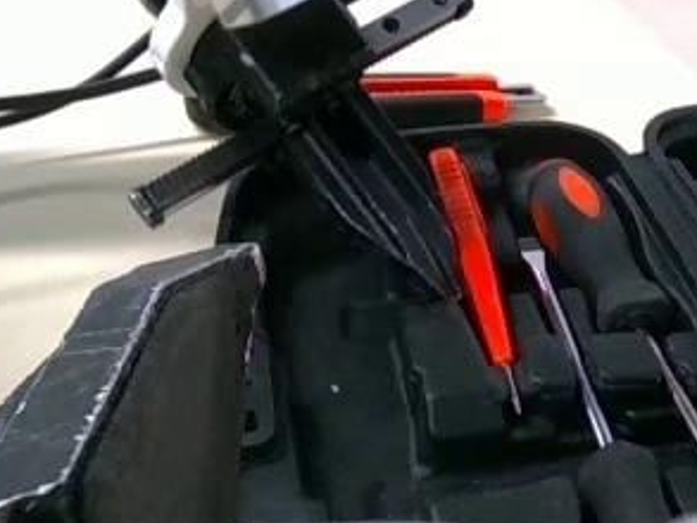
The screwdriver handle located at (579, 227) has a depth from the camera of 31cm.
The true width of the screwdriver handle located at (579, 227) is 2cm.
